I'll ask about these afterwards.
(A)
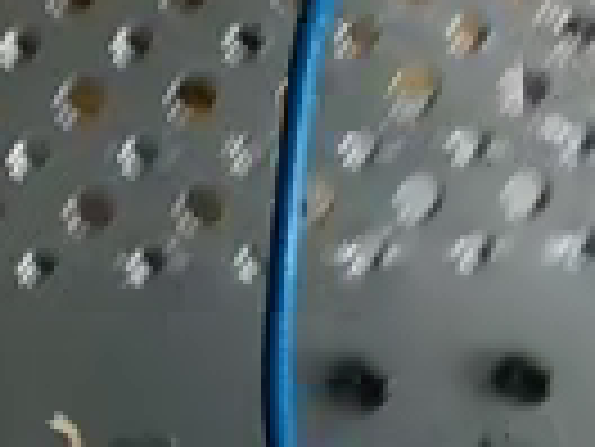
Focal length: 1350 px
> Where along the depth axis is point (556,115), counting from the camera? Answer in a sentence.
The depth is 24.8 centimetres.
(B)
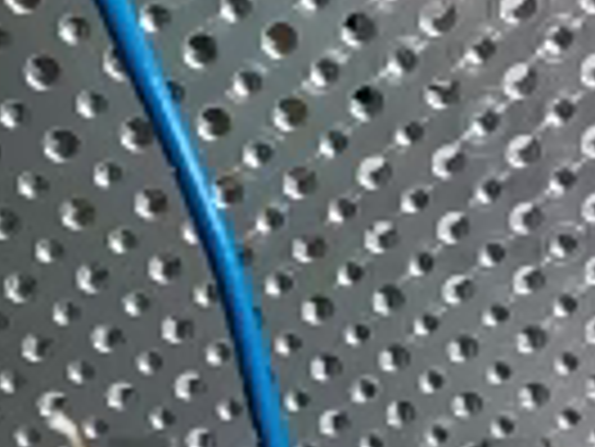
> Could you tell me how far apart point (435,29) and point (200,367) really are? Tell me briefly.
Close to 11.7 centimetres.
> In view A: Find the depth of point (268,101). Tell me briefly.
Approximately 24.5 centimetres.
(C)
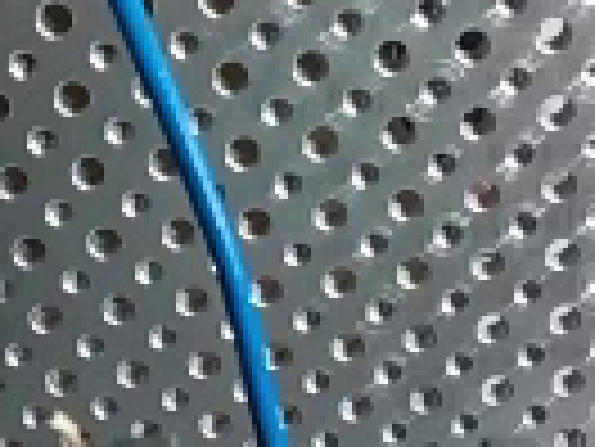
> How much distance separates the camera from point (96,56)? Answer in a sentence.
I'd say 33.9 centimetres.
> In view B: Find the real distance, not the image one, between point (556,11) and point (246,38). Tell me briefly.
About 7.8 centimetres.
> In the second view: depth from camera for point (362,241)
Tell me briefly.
Somewhere near 37.1 centimetres.
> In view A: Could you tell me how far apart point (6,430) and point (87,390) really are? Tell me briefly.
Looks like 1.7 centimetres.
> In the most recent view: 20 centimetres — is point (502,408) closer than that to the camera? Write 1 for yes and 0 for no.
0
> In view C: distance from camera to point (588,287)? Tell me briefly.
Depth: 36.5 centimetres.
